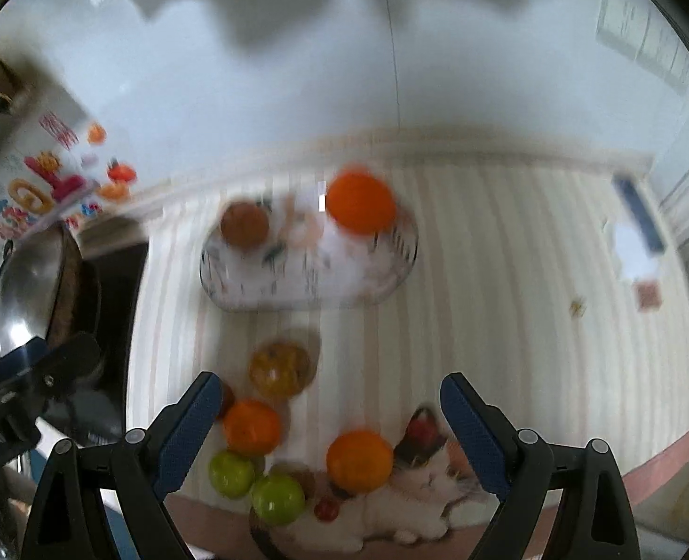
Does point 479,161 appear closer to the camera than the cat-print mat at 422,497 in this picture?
Nope.
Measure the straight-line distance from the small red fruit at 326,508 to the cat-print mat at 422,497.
10.3 cm.
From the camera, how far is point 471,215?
34.9 cm.
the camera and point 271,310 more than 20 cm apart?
Yep.
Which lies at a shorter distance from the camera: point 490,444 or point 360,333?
Point 490,444.
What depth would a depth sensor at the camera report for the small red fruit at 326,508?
23.4 cm.
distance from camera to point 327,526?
23.7 cm.
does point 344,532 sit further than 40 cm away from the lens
Nope.
